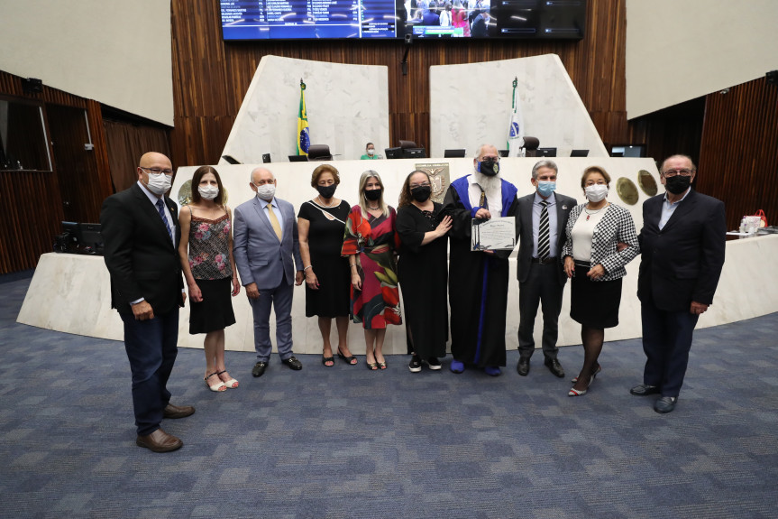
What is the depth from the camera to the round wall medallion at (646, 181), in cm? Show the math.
Opposite edges: (641, 169), (654, 195)
True span across the line of sight ≈ 41.2 cm
Span in pixels = √((654 - 641)² + (195 - 169)²) = 29 px
Focal length ≈ 400 px
Distance = focal length · true span / span in pixels = 400 · 41.2 / 29 = 568.3 cm
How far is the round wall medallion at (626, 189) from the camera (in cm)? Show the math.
Opposite edges: (618, 178), (635, 204)
True span across the line of sight ≈ 42.2 cm
Span in pixels = √((635 - 618)² + (204 - 178)²) = 31 px
Distance = focal length · true span / span in pixels = 400 · 42.2 / 31 = 544.5 cm
